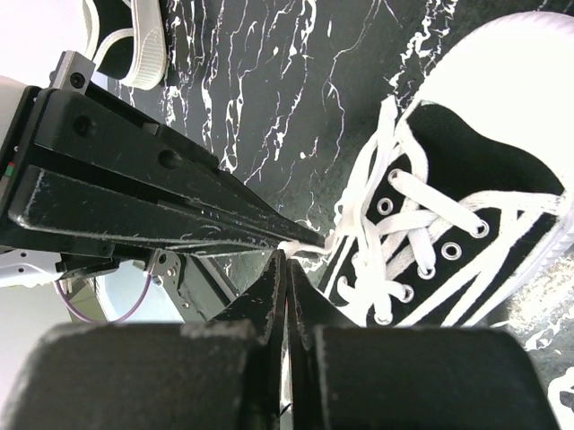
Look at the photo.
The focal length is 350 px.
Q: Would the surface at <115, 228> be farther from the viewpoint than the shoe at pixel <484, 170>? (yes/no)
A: No.
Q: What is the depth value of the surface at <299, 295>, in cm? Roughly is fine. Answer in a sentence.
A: The surface at <299, 295> appears at a camera distance of 10 centimetres.
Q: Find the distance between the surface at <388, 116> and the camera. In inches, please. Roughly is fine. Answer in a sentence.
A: The camera sees the surface at <388, 116> at a depth of 7 inches.
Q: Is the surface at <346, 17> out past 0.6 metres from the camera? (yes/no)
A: No.
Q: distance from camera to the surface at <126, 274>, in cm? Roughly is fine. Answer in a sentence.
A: The camera is separated from the surface at <126, 274> by 74 centimetres.
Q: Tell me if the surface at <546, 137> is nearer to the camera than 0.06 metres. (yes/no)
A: No.
